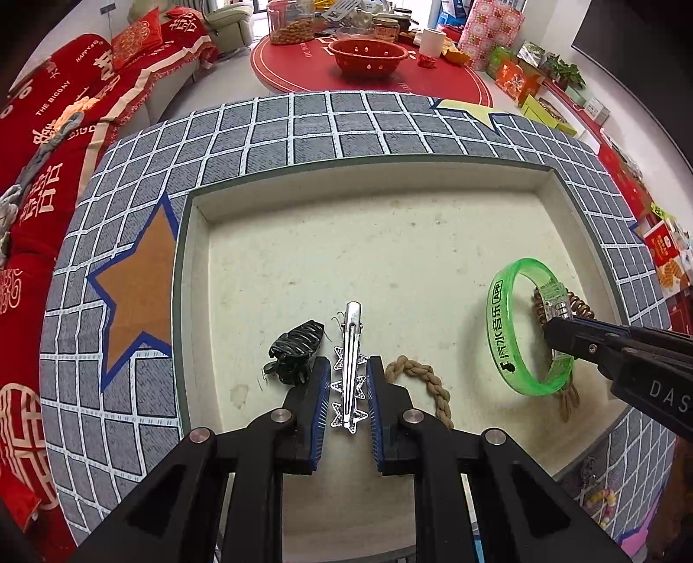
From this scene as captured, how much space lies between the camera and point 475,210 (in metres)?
0.176

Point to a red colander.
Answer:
(368, 54)

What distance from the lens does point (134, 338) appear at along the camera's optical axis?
0.134 meters

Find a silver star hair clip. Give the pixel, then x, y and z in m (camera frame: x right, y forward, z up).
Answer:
(351, 342), at (0.001, 0.131, -0.023)

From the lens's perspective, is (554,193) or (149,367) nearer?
(149,367)

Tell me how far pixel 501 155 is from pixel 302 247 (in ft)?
0.720

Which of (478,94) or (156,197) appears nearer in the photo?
(156,197)

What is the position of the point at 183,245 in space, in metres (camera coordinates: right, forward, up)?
(-0.091, 0.124, 0.028)

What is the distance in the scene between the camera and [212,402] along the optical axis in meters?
0.120

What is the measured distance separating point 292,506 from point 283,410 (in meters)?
0.080

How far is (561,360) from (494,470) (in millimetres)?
109

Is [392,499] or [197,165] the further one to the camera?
[197,165]

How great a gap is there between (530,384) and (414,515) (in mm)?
93

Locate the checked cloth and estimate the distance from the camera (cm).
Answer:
(143,425), 11.6 cm

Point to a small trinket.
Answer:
[600,494]

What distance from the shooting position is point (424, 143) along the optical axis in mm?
203

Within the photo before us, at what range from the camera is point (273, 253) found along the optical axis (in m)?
0.155

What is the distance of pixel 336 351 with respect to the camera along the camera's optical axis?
134 mm

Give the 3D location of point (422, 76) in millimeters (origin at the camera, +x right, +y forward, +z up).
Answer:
(181, 481, 550)

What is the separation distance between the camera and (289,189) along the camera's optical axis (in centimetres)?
15.3

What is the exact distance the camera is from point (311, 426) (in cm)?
7.6

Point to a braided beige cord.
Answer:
[427, 381]

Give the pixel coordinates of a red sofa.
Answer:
(81,155)
